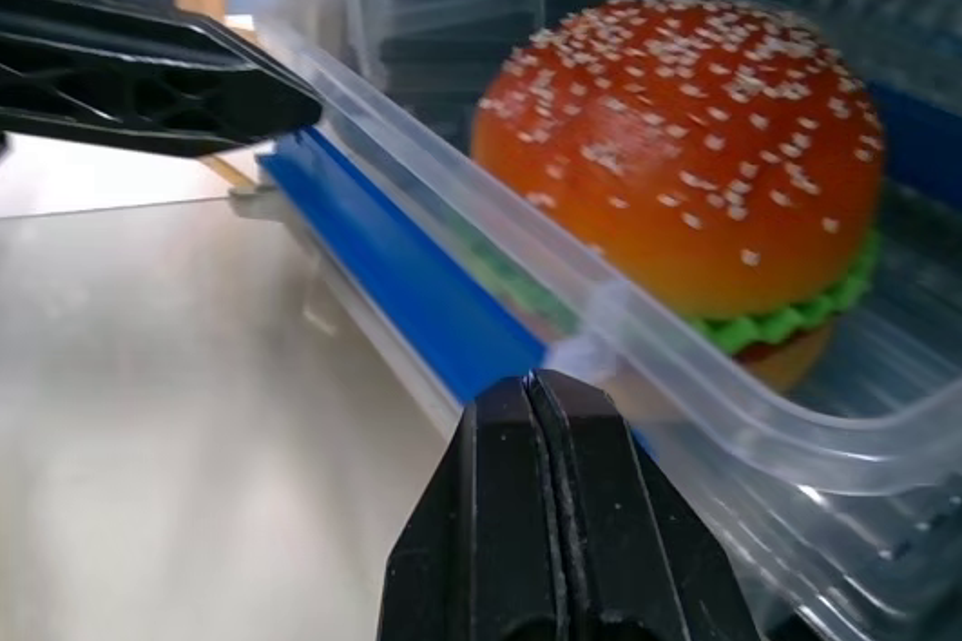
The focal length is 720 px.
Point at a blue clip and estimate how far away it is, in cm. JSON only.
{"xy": [395, 276], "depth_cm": 16.0}
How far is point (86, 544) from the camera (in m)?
0.18
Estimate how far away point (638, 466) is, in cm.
7.1
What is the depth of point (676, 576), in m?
0.06
